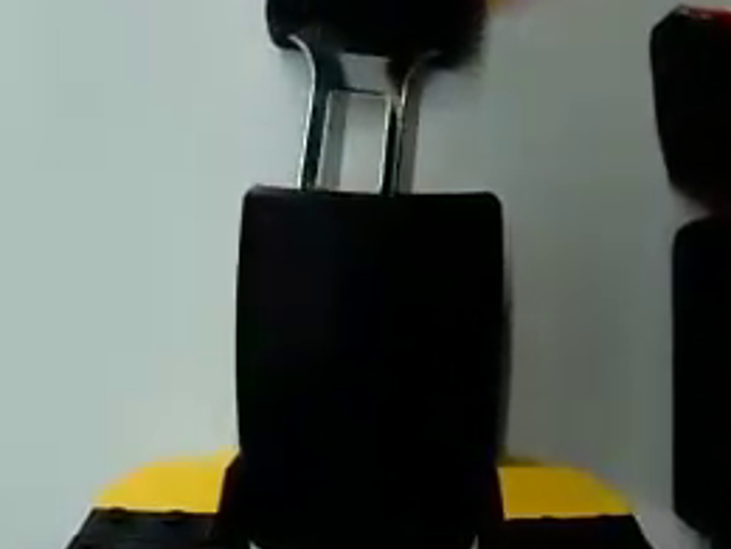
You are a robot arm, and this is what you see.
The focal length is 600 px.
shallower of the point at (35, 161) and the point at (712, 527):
point at (712, 527)
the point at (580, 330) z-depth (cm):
13.4
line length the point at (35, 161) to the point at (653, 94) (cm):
16.7
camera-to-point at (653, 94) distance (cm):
13.9
